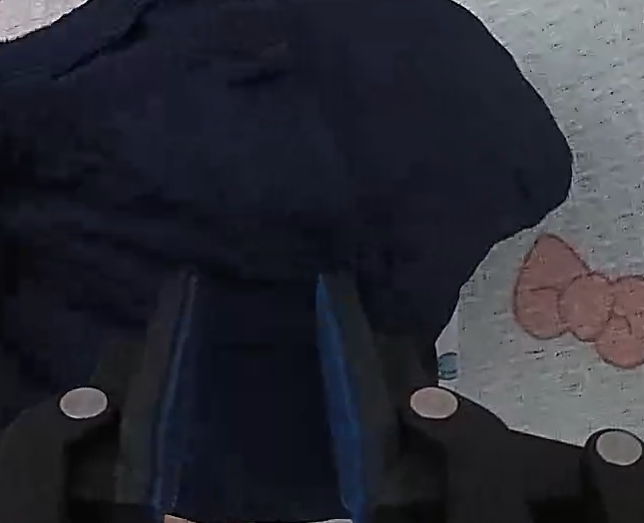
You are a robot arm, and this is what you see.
- Find the depth of the spot at (x=62, y=463). Round it.
- ~0.07 meters
- How big is the depth gap between the spot at (x=15, y=21) and the spot at (x=44, y=480)? Round it.
- ~0.18 meters
- Find the depth of the spot at (x=19, y=456). Round it.
- ~0.07 meters
